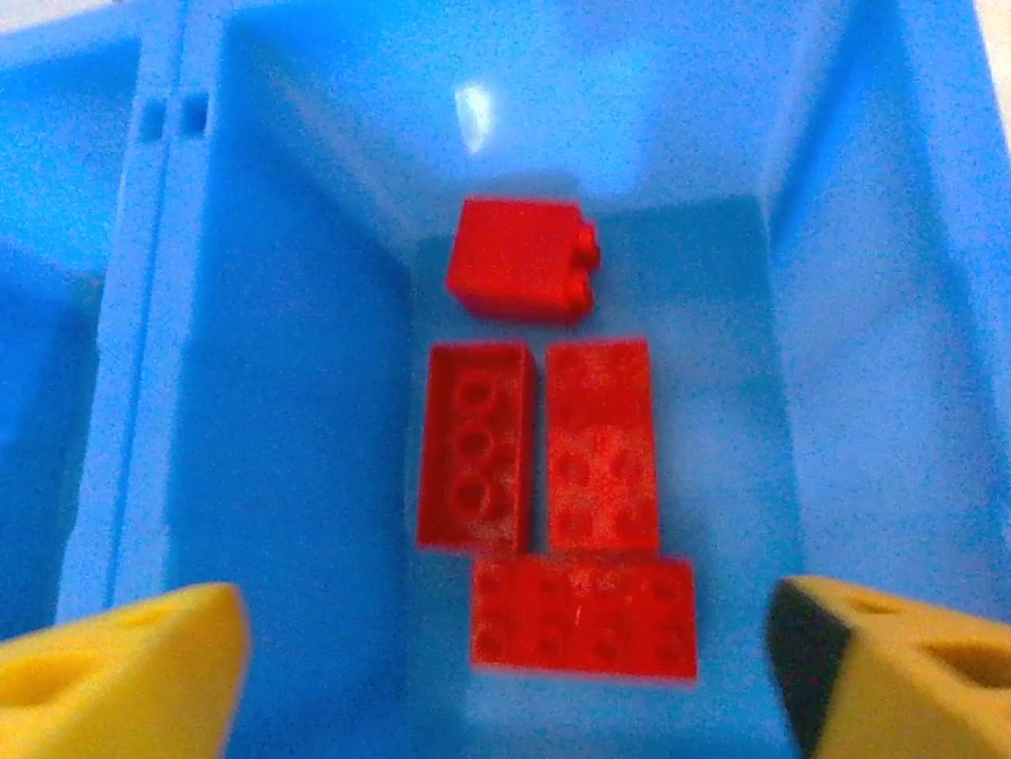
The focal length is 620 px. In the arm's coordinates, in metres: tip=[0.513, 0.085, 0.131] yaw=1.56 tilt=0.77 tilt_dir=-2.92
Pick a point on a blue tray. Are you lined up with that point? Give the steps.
Blue tray: pixel (787, 173)
Going straight down, the gripper lands at: (576, 590)
Offset right in the picture ~ 0.069 m
Offset up in the picture ~ 0.116 m
Picture right, in the arm's axes = (cos(yaw), sin(yaw)) = (cos(1.56), sin(1.56)) = (0.011, 1.000)
Picture up, in the arm's axes = (-sin(yaw), cos(yaw)) = (-1.000, 0.011)
Move = offset right * picture right + offset up * picture up = 0.069 * (0.011, 1.000) + 0.116 * (-1.000, 0.011) = (-0.115, 0.070) m
Target = tip + move = (0.513, 0.085) + (-0.115, 0.070) = (0.398, 0.155) m
Distance to move = sqrt((-0.115)**2 + 0.070**2) = 0.135 m
Lined up (within 0.02 m)? 0.135 >= 0.02, so no
